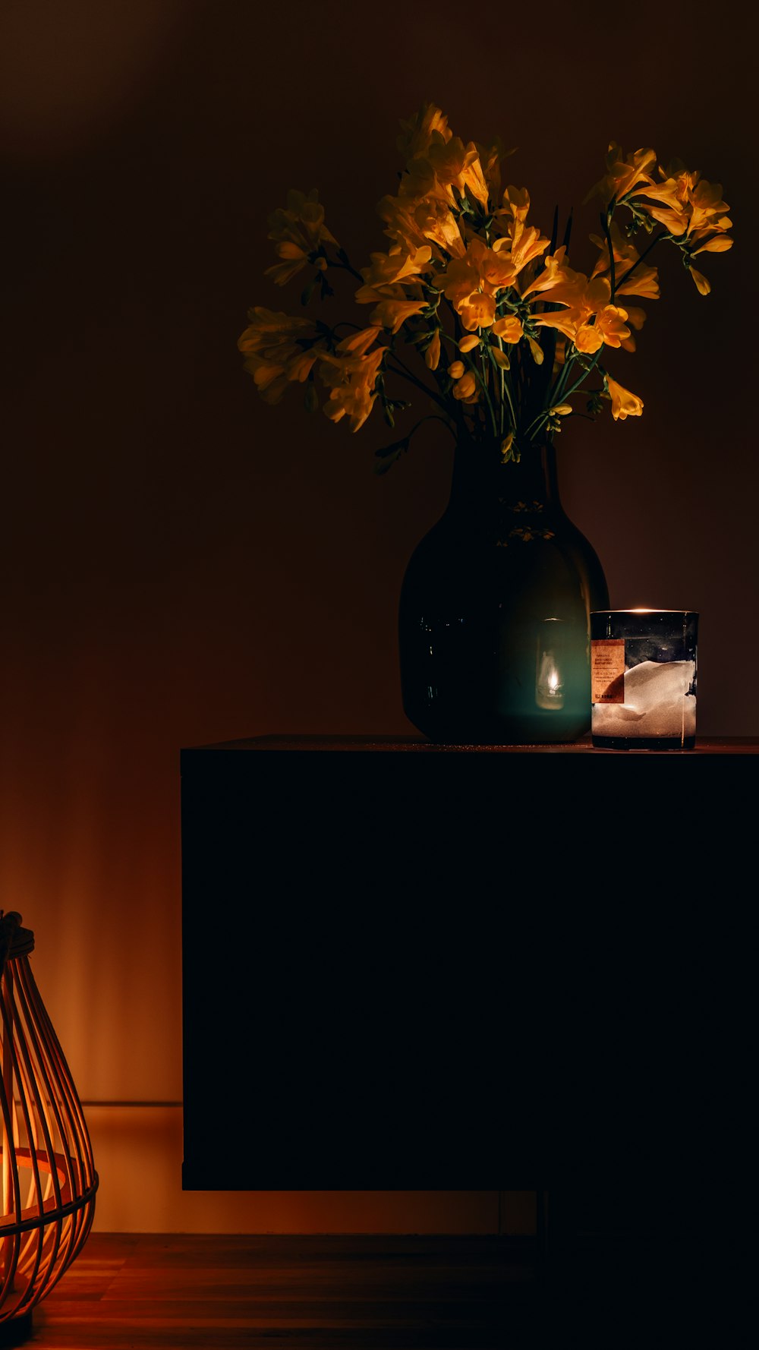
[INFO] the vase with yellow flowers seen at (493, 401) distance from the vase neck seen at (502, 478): 2.1 inches
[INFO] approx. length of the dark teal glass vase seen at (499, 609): 7.6 inches
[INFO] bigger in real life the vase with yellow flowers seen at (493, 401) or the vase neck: The vase with yellow flowers
